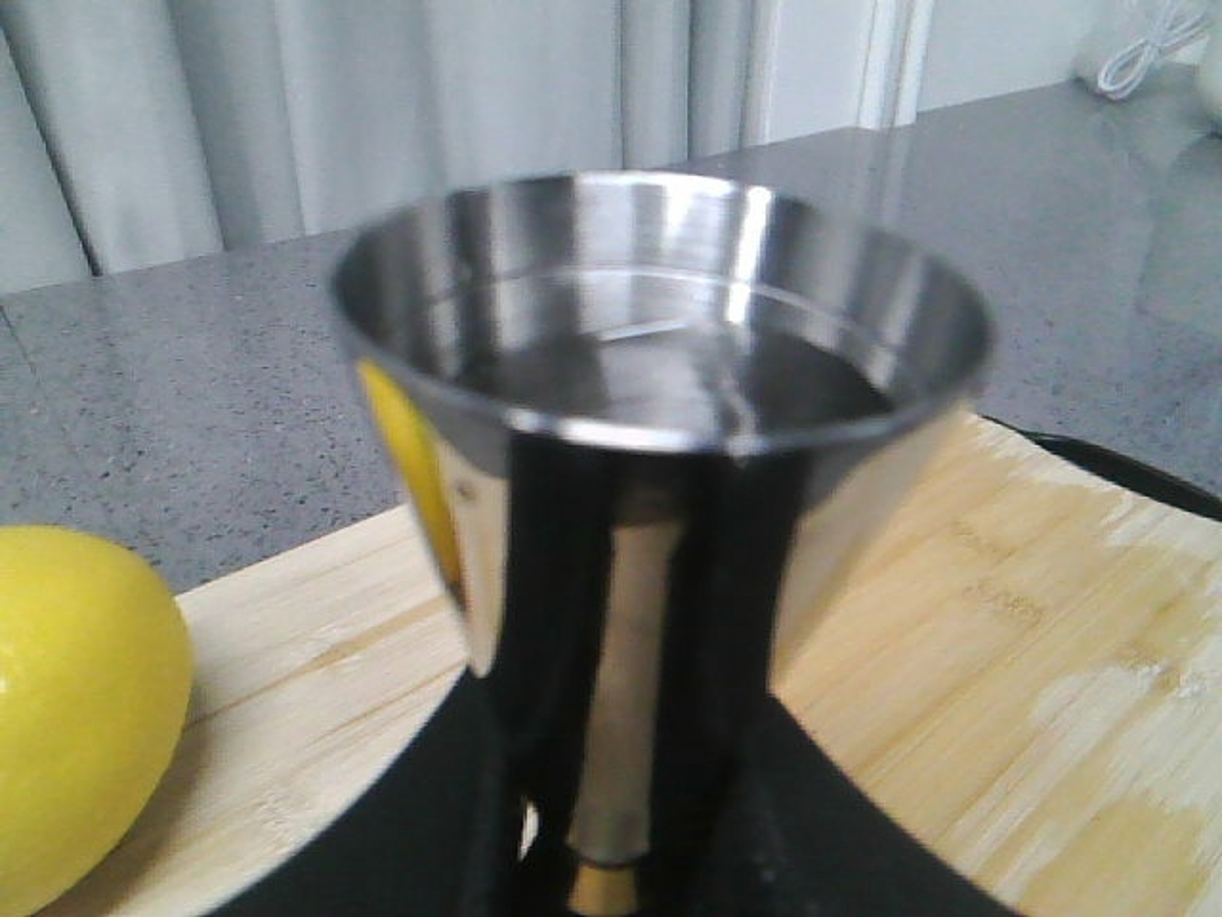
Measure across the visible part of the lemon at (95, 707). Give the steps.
Actual size: about 6.1 cm
Edge pixels: (95, 537), (95, 864)
Size in the image = 864 - 537 = 327 px
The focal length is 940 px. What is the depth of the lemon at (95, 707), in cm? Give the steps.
Depth = focal length * actual size / size in the image = 940 * 6.1 / 327 = 17.5 cm
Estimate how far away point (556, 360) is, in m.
0.098
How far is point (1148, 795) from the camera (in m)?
0.211
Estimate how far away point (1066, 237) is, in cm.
59.2
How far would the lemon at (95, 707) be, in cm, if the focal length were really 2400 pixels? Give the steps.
Depth = focal length * actual size / size in the image = 2400 * 6.1 / 327 = 44.8 cm
